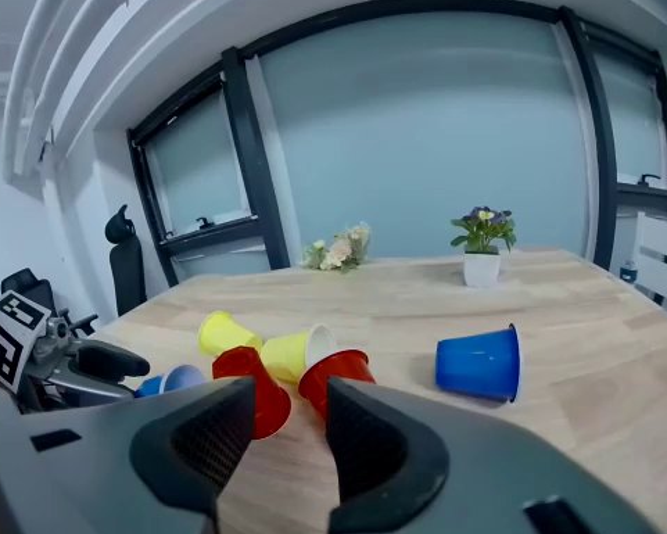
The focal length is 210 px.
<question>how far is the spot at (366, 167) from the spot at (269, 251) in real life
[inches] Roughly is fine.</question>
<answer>23 in</answer>
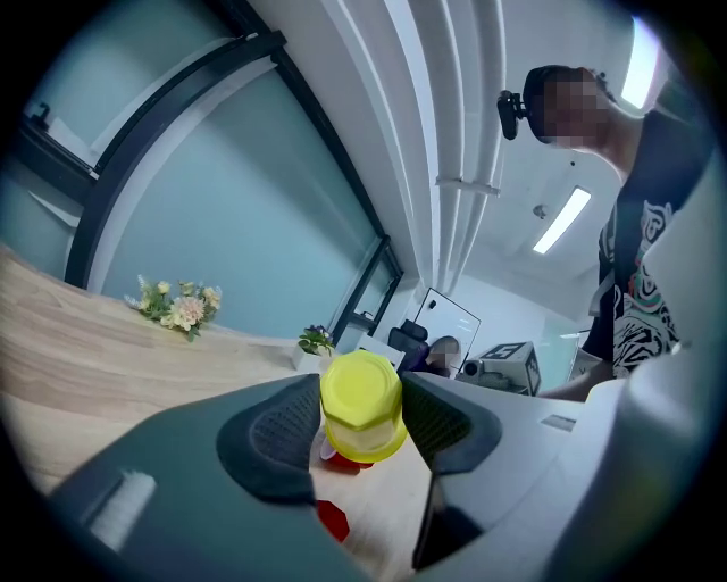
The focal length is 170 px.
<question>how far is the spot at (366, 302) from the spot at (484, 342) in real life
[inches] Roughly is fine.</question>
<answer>88 in</answer>
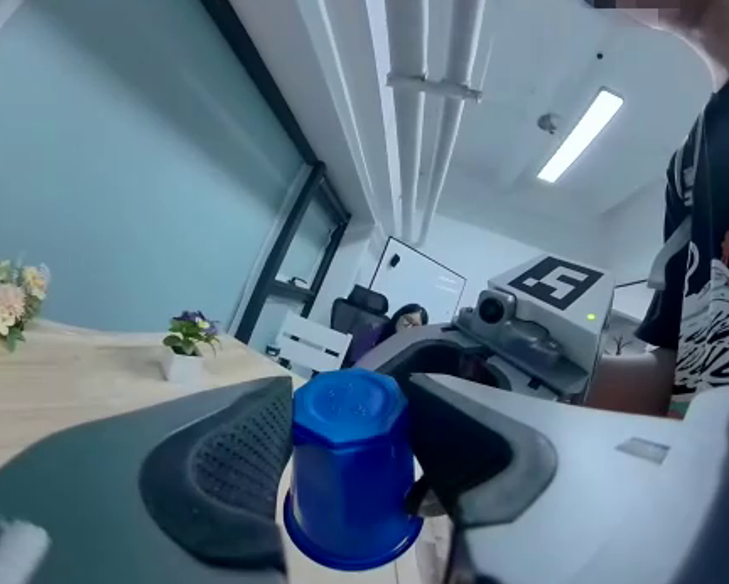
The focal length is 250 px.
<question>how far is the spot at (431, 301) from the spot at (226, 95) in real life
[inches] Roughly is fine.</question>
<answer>95 in</answer>
